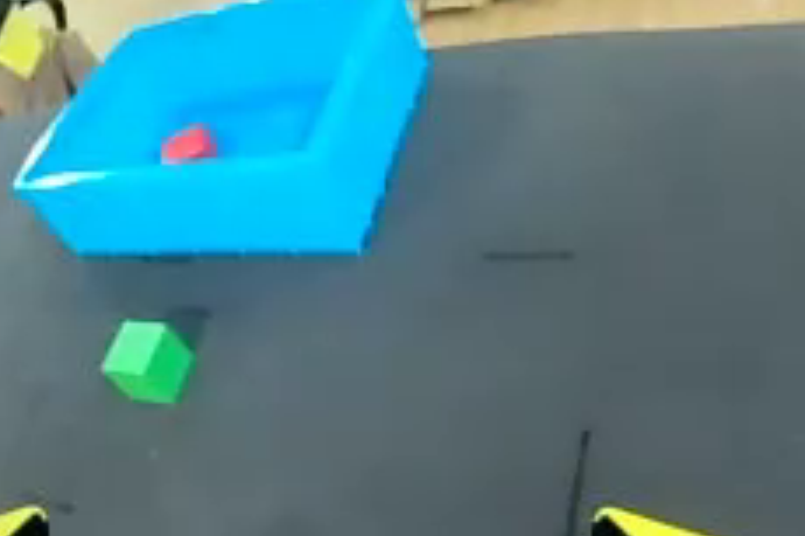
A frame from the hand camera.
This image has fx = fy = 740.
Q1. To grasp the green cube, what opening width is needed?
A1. 4 cm.

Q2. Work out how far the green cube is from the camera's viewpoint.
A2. 36 cm.

